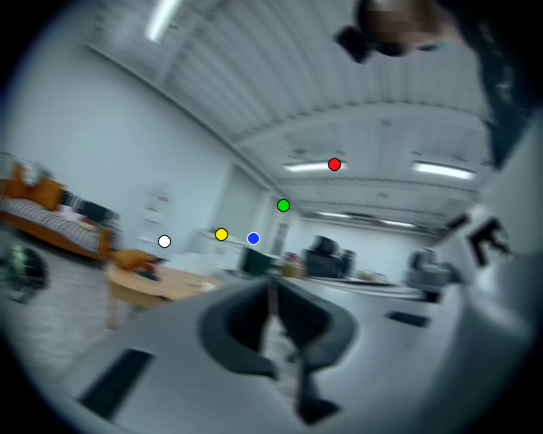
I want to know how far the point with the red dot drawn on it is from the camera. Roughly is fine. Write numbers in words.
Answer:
one hundred ninety-eight centimetres
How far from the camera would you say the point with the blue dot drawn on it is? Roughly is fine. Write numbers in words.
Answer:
three hundred seventy-one centimetres
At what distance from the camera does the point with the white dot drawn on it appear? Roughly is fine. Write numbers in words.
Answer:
one hundred eighty-one centimetres
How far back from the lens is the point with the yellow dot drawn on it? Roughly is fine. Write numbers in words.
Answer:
two hundred sixty-eight centimetres
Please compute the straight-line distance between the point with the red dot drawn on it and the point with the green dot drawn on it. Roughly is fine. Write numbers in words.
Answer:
two hundred seventy-four centimetres
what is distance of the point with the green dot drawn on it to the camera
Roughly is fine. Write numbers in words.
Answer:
four hundred fifty-nine centimetres
